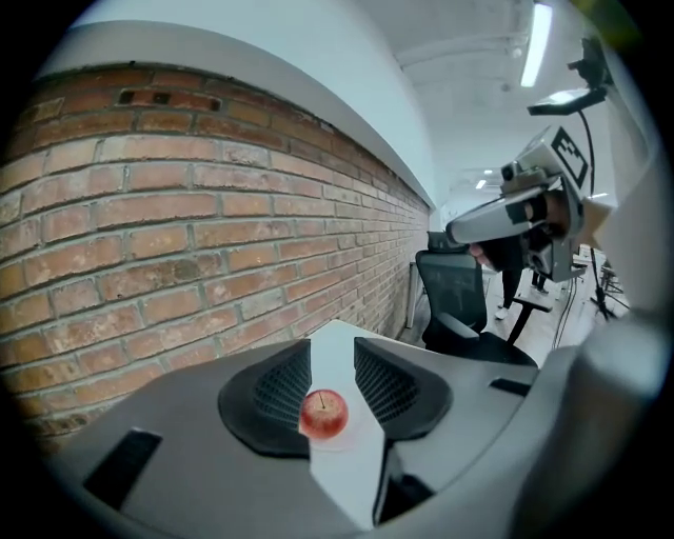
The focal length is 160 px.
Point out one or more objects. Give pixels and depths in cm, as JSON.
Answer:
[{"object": "apple", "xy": [323, 413], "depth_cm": 18.3}]

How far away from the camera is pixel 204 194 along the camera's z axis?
0.757ft

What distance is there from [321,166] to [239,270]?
15.35 inches

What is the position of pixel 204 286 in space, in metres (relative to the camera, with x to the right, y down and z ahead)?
(-0.249, 0.038, 0.250)

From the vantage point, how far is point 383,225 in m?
0.86

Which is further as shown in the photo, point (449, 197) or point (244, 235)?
point (449, 197)

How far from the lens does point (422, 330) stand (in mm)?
1551

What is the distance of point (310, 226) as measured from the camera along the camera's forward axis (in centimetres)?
44.6

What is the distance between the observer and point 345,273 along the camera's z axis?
60.7cm

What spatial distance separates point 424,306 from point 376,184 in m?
1.90

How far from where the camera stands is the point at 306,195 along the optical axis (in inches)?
16.70

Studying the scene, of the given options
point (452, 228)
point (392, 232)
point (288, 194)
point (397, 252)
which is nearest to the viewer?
point (452, 228)

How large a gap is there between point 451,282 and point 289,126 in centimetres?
110.3

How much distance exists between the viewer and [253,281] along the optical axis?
0.33 metres

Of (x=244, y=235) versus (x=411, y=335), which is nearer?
(x=244, y=235)

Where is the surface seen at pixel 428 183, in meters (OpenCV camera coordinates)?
(0.946, -0.858, 1.383)

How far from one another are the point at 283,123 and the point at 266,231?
30.0 cm

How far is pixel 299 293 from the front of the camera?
438 millimetres
